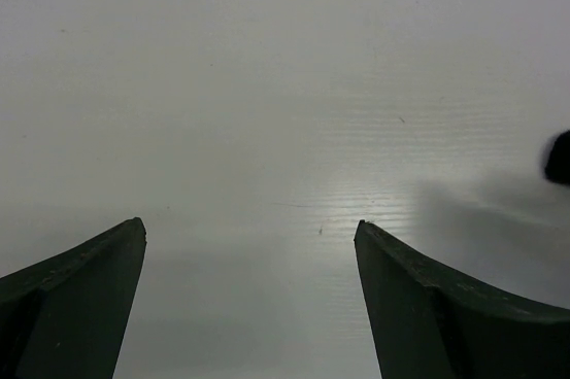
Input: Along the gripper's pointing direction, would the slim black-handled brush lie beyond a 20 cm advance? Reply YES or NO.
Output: NO
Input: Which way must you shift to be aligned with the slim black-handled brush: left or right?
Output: right
